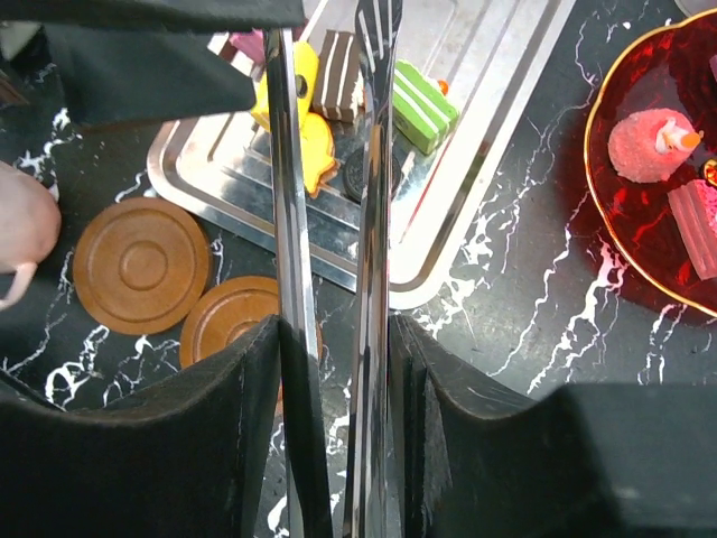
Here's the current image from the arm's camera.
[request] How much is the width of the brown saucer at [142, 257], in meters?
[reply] 0.107m
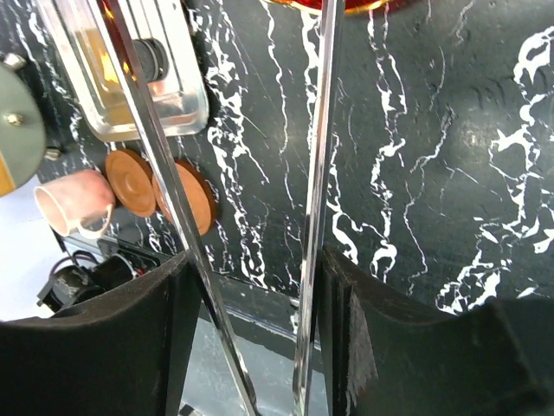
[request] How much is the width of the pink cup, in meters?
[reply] 0.108m
